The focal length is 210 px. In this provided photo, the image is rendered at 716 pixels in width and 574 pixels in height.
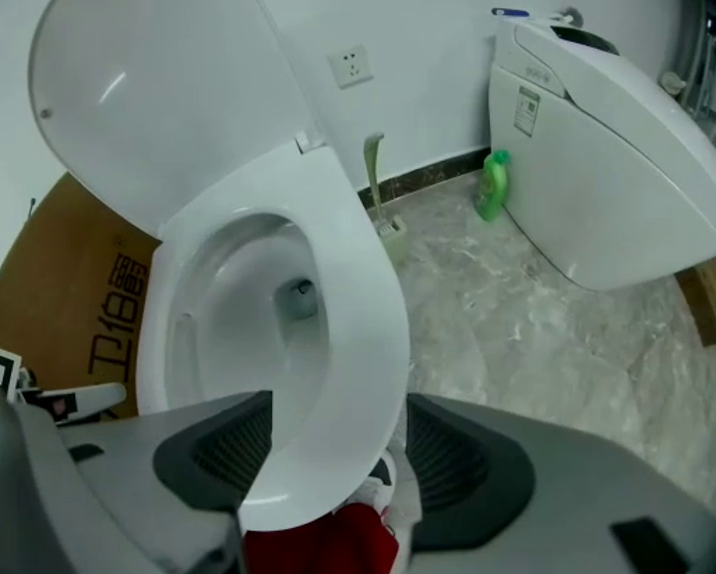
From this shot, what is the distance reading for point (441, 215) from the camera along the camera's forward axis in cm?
67.1

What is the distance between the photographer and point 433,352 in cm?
51.4

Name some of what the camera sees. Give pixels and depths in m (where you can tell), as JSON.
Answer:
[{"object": "green bottle", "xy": [493, 187], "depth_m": 0.512}, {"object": "veined grey marble floor", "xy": [554, 319]}, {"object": "wall socket", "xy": [353, 66]}]

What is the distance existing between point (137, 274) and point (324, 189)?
0.43 metres

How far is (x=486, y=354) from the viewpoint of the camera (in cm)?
48.1

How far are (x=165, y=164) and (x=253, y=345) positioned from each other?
0.33 metres

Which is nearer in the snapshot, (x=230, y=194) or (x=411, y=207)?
(x=230, y=194)

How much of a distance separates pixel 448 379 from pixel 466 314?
17.1cm

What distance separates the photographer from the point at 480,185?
1.850 ft

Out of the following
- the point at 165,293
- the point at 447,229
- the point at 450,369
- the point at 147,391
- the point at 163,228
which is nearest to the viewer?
the point at 147,391

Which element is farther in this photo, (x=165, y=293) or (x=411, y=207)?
(x=411, y=207)

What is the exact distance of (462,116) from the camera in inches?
20.62

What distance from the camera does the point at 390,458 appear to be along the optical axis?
1.334 ft

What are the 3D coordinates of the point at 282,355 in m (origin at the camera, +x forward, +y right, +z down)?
(0.351, -0.133, 0.123)

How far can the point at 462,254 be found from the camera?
23.64 inches

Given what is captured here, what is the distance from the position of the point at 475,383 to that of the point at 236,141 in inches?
26.20

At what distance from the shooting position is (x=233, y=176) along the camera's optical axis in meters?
0.26

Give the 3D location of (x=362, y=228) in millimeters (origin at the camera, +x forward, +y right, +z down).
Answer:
(199, 5, -56)
